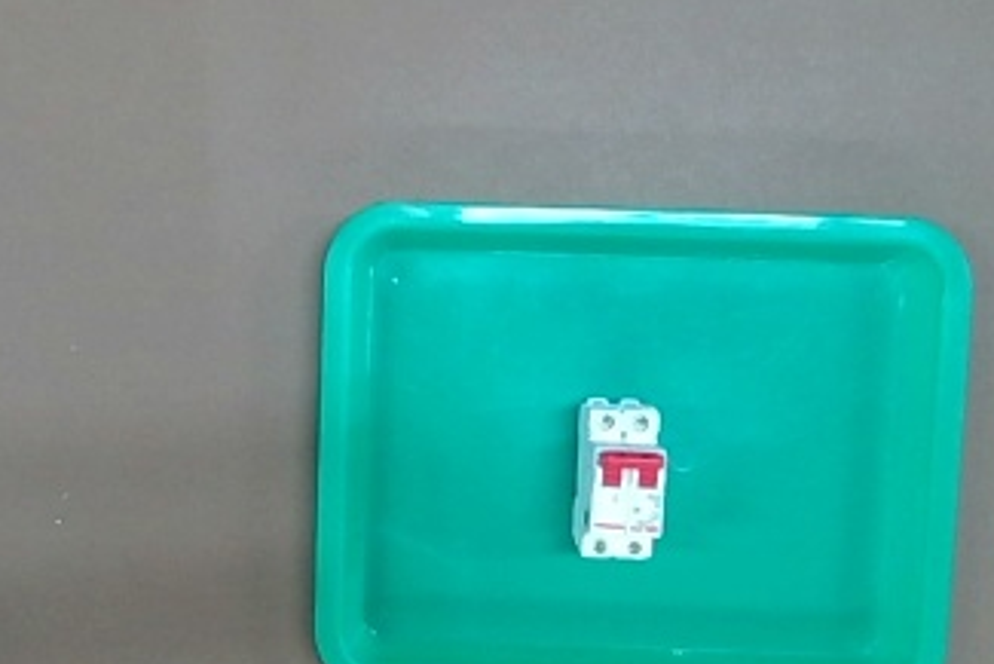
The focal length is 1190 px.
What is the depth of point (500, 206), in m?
0.63
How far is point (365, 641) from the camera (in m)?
0.64
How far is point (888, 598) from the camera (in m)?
0.64
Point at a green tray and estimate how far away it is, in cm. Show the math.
Position in the image: (796, 347)
Opposite edges: (322, 448), (958, 469)
Size in pixels = sqrt((958 - 322)^2 + (469 - 448)^2) = 636 px
Real size ≈ 33.2 cm
Distance = focal length * real size / size in pixels = 1190 * 33.2 / 636 = 62.1 cm
